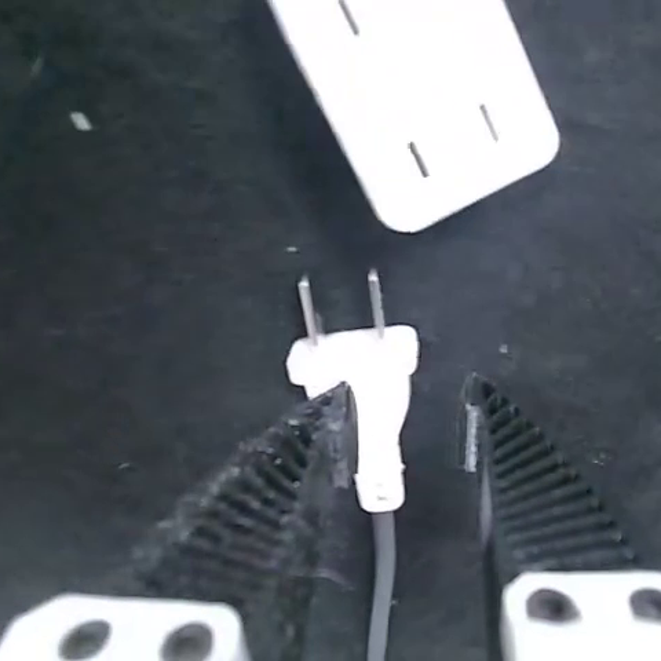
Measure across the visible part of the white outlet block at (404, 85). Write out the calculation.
Real size ≈ 2.8 cm
Edges: (329, 123), (515, 30)
Apparent size = sqrt((515 - 329)^2 + (123 - 30)^2) = 208 px
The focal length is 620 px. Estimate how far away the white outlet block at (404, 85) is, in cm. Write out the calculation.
Distance = focal length * real size / apparent size = 620 * 2.8 / 208 = 8.3 cm
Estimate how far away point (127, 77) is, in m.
0.104
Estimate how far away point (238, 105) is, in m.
0.106
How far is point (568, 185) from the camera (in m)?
0.115
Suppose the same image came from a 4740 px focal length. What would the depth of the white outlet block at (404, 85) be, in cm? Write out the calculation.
Distance = focal length * real size / apparent size = 4740 * 2.8 / 208 = 63.8 cm
